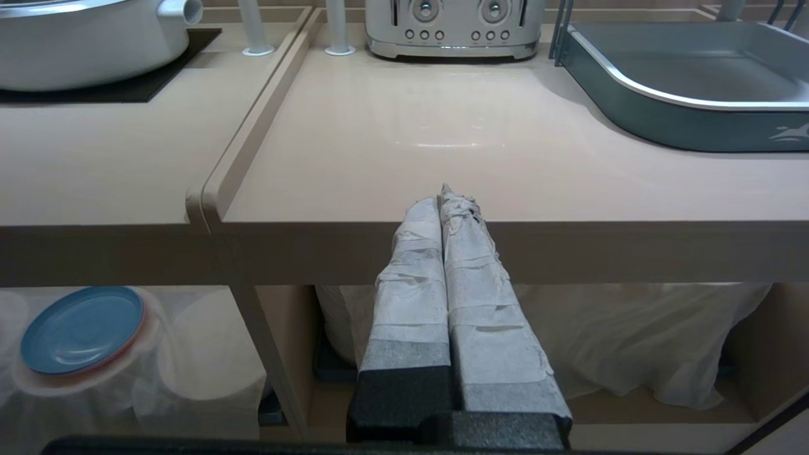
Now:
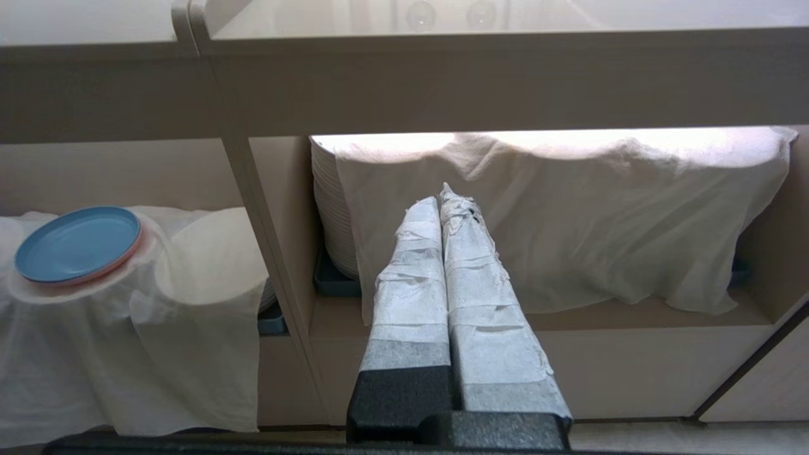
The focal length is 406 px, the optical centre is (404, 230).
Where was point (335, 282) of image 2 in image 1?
[335, 370]
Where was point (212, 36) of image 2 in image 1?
[222, 219]
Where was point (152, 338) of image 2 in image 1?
[153, 428]
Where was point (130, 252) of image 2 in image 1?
[134, 337]
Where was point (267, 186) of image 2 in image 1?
[270, 315]
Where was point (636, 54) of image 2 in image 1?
[625, 239]
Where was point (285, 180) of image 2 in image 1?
[288, 295]
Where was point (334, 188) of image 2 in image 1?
[334, 294]
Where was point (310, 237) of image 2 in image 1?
[310, 329]
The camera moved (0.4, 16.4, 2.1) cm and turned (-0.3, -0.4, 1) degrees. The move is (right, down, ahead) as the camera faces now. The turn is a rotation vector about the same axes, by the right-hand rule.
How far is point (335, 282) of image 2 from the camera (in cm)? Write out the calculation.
In image 1: (335, 370)
Lens distortion: small
Without the rotation = (335, 370) rotated by (0.3, 0.4, -1) degrees = (340, 369)
Disparity in y = 369 - 282 = 87 px
Pixels from centre = 369 - 230 = 139 px
Depth = (focal length · move down - pixels from centre · move ahead) / disparity = (406 · 16.4 - 139 · 2.1) / 87 = (6658.4 - 291.9) / 87 = 6366.5 / 87 = 73.2 cm
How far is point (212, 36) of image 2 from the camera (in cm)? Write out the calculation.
In image 1: (222, 219)
Lens distortion: small
Without the rotation = (222, 219) rotated by (0.3, 0.4, -1) degrees = (225, 220)
Disparity in y = 220 - 36 = 184 px
Pixels from centre = 220 - 230 = -10 px
Depth = (focal length · move down - pixels from centre · move ahead) / disparity = (406 · 16.4 - (-10) · 2.1) / 184 = (6658.4 - (-21)) / 184 = 6679.4 / 184 = 36.3 cm
